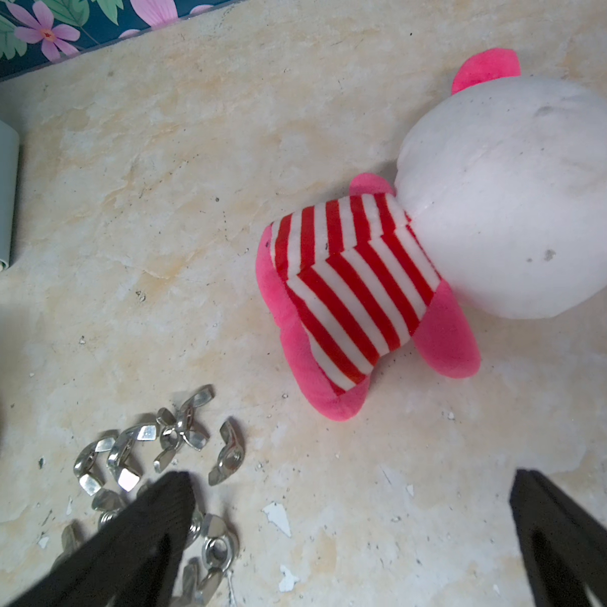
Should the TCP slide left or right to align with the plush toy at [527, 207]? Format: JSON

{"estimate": "right"}

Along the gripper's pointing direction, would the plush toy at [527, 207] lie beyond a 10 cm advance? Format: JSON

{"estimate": false}

